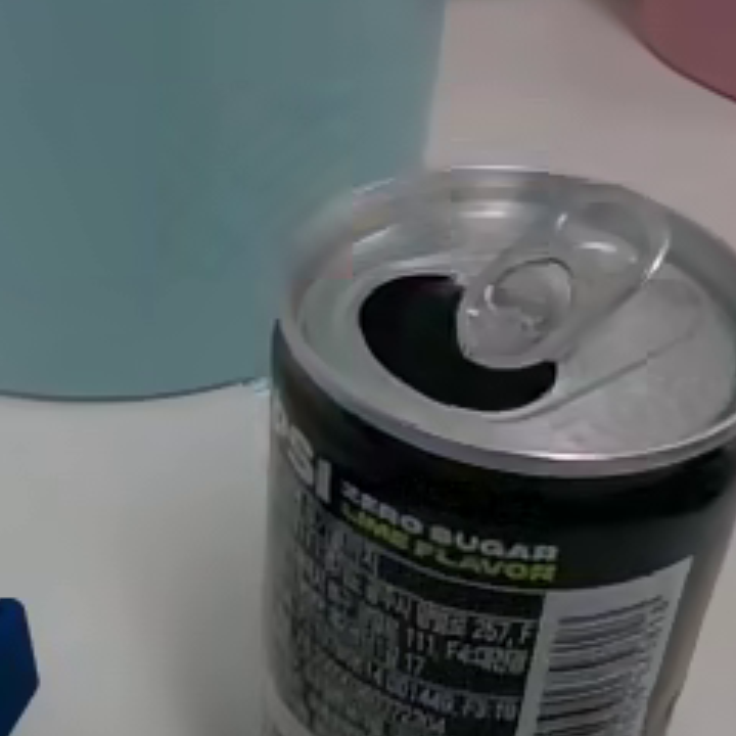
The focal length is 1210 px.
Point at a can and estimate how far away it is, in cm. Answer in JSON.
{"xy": [507, 486], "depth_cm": 10.7}
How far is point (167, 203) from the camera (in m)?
0.237
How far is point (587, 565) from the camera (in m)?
0.112
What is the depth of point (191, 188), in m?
0.237
